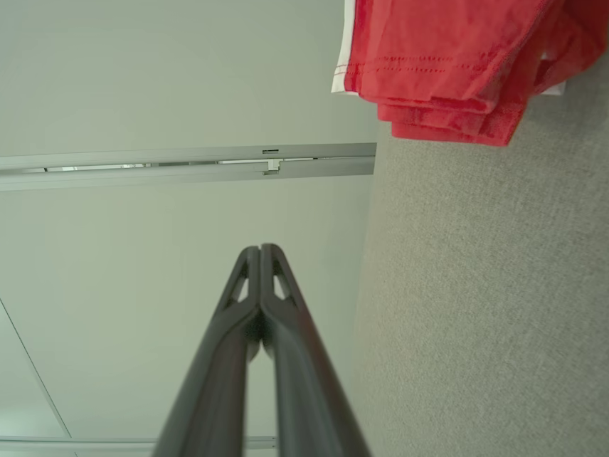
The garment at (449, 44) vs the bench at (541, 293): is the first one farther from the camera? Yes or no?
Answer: no
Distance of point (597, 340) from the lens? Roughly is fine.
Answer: ~15 cm
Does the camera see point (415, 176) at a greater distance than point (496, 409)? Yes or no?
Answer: yes
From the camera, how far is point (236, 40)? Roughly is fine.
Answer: ~47 cm
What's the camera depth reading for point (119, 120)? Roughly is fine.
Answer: ~47 cm
